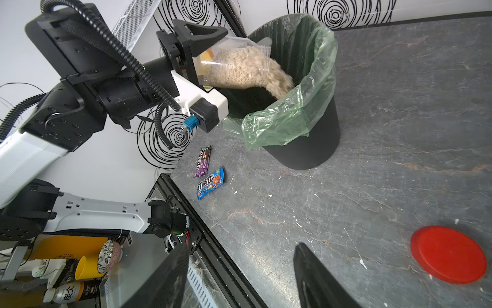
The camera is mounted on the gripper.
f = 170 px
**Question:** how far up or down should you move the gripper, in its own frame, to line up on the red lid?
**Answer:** 146 mm down

